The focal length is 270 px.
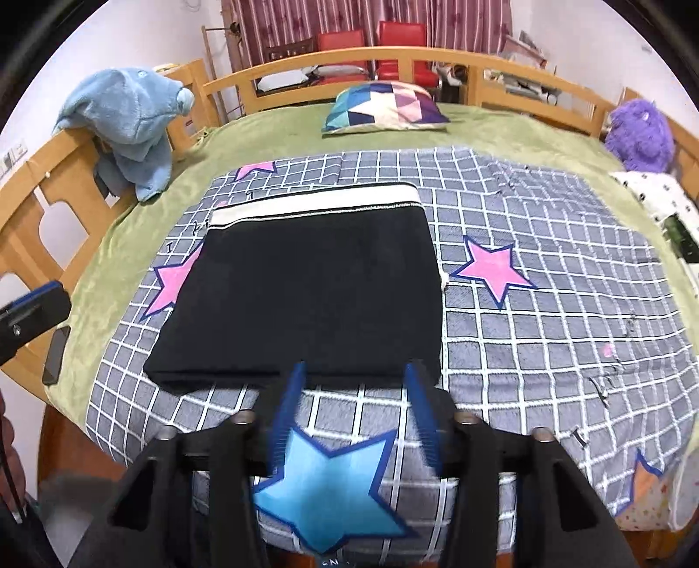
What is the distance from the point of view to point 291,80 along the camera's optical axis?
1.369m

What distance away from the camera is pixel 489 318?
0.287 m

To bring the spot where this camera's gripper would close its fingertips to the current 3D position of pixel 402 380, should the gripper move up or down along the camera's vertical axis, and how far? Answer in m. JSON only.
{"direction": "down", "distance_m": 0.042}

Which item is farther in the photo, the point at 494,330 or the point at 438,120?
the point at 438,120

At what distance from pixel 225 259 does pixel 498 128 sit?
877mm

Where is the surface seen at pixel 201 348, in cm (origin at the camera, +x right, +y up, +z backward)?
(-16.5, -5.6, -25.4)

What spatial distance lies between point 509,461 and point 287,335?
228mm

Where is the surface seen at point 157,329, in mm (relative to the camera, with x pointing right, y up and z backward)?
(-288, -47, -317)

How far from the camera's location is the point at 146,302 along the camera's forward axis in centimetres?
35.1

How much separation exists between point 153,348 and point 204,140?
3.266 ft

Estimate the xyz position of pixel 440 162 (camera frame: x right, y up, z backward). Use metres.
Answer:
(0.184, 0.288, -0.505)

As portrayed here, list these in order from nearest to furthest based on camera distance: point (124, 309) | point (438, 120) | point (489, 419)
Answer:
point (489, 419)
point (124, 309)
point (438, 120)

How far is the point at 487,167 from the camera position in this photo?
472 mm

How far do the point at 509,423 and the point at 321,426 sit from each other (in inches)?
7.27

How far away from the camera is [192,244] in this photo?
0.425 metres

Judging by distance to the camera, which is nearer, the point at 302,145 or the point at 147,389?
the point at 147,389

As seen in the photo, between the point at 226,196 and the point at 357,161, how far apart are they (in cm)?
29.5

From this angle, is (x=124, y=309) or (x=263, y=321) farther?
(x=124, y=309)

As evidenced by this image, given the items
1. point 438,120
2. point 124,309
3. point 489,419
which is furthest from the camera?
point 438,120

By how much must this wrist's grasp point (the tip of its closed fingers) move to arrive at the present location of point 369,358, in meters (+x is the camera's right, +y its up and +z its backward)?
(0.013, -0.020, -0.114)

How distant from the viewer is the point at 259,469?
0.063m

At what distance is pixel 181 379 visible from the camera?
241 millimetres

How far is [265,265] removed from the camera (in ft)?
1.032

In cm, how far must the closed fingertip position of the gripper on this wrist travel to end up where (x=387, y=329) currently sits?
13.4

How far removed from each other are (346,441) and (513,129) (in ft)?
3.249

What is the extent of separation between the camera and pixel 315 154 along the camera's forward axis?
59.6cm

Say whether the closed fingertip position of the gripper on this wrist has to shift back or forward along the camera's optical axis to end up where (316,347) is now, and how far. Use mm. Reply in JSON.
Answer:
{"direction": "forward", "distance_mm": 122}
